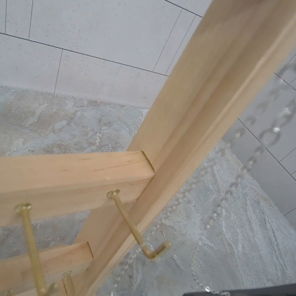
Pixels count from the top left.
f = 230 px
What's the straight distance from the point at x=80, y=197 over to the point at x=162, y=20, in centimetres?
About 46.8 cm.

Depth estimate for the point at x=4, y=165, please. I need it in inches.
About 2.9 in.

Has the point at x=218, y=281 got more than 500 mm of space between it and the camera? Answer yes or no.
No.

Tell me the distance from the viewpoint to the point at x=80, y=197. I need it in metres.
About 0.091 m.

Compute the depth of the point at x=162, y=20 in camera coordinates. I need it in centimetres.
About 48.6 cm.

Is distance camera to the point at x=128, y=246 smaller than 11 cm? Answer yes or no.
No.

